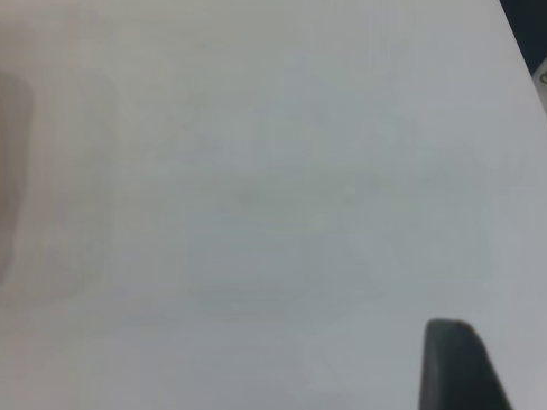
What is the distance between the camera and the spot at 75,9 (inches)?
around 23.1 inches

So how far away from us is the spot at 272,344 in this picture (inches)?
around 17.2 inches

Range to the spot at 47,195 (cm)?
around 48.7 centimeters

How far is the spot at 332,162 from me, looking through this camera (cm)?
around 51.4 centimeters

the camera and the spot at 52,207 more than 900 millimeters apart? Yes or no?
no

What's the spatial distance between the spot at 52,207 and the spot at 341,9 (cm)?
around 30.3 centimeters

